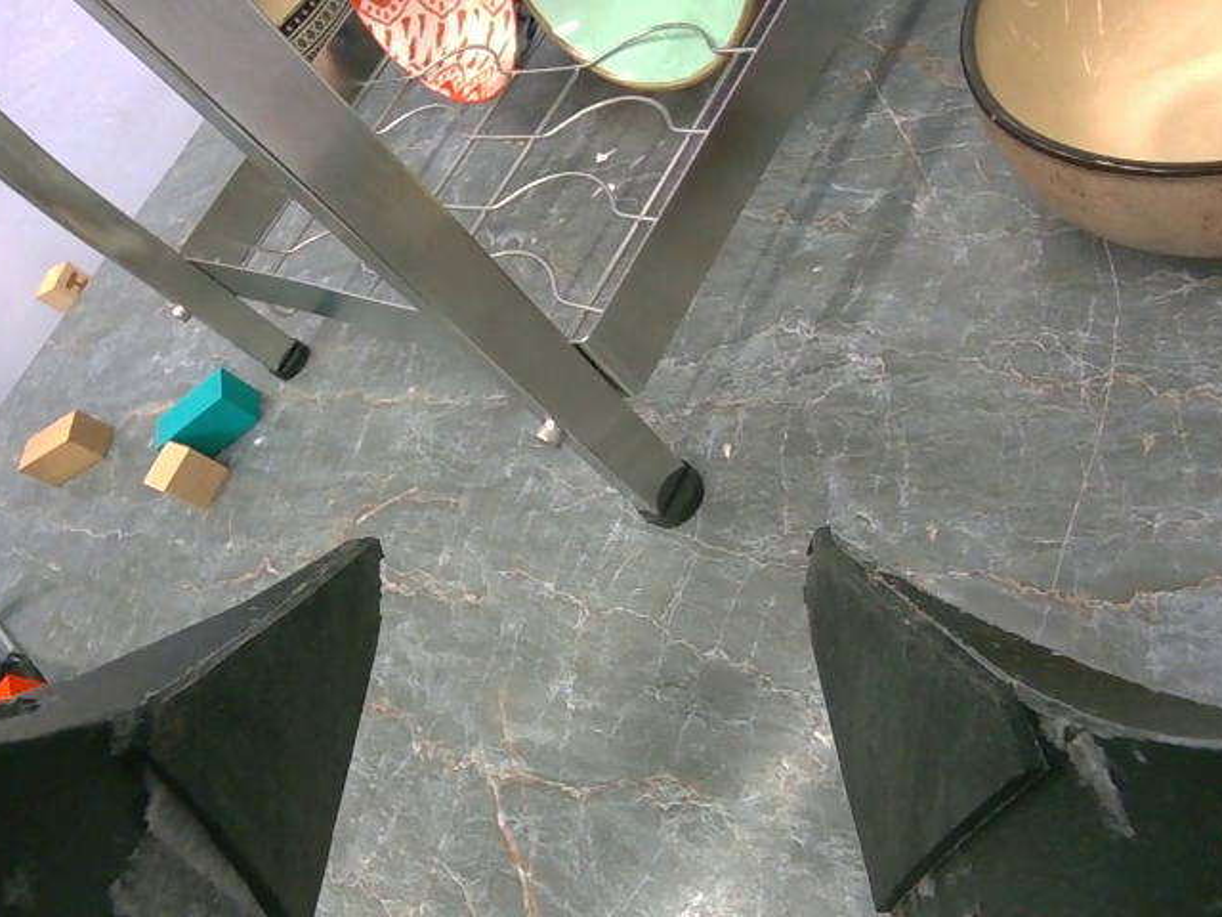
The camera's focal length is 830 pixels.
Pretend the robot grabs the pale green bowl at (669, 58) and brings it to the tan bowl at (1203, 119). Does the gripper carry it left or right in the frame?
[A] left
[B] right
[B] right
Horizontal direction for moving the teal block at (214, 415) to the red-patterned bowl at (451, 39)? (left/right)
[A] left
[B] right
[B] right
Looking at the gripper camera image, is the teal block at (214, 415) narrower than 7.6 cm?
[A] Yes
[B] No
[A] Yes
